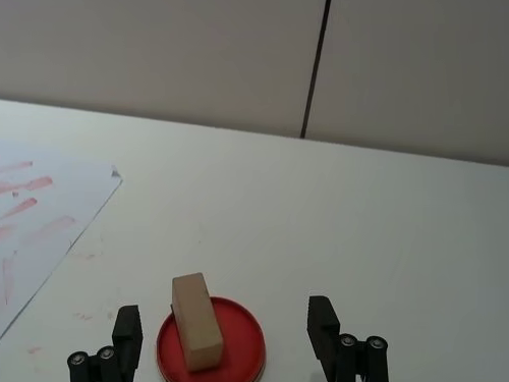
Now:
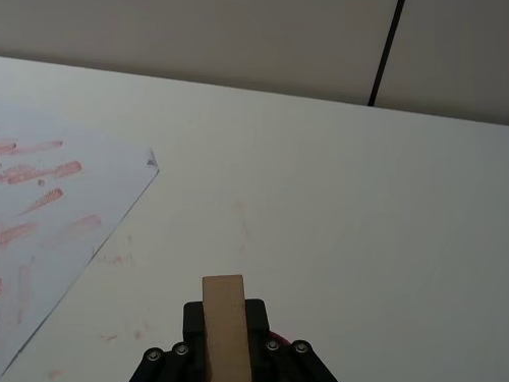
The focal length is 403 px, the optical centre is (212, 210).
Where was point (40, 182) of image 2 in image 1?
[14, 194]
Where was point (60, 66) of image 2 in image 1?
[24, 103]
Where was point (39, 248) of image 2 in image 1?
[19, 244]
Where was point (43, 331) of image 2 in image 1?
[30, 308]
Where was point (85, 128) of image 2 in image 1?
[52, 151]
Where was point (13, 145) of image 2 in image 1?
out of view
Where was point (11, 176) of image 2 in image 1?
out of view
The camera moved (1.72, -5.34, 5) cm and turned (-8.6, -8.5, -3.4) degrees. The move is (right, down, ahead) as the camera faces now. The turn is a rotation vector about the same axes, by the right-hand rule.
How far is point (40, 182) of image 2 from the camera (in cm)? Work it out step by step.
In image 1: (14, 194)
Lens distortion: small
With the camera's turn undone = (14, 194) rotated by (8.6, 8.5, 3.4) degrees = (84, 126)
Parallax in y = 126 − 182 = -56 px
Pixels from centre = 126 − 210 = -84 px
Depth = (focal length × move down − pixels from centre × move ahead) ÷ parallax = (403 × (-5.34) − (-84) × 5) ÷ (-56) = (-2152.02 − (-420)) ÷ (-56) = -1732.02 ÷ (-56) = 30.9 cm
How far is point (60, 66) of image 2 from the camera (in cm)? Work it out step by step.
In image 1: (24, 103)
Lens distortion: small
With the camera's turn undone = (24, 103) rotated by (8.6, 8.5, 3.4) degrees = (93, 34)
Parallax in x = 93 − 60 = 33 px
Pixels from centre = 93 − 212 = -119 px
Depth = (focal length × move right − pixels from centre × move ahead) ÷ parallax = (403 × 1.72 − (-119) × 5) ÷ 33 = (693.16 − (-595)) ÷ 33 = 1288.16 ÷ 33 = 39.0 cm
